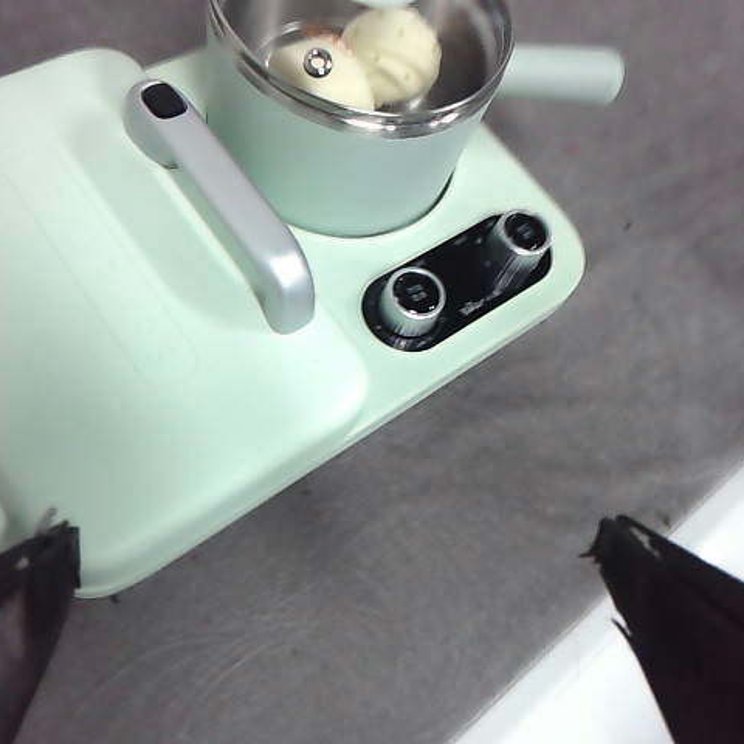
tool tip to the dial at 417,292, distance please
roughly 10.4 in
tool tip to the lid at 363,61, distance please
roughly 12.2 in
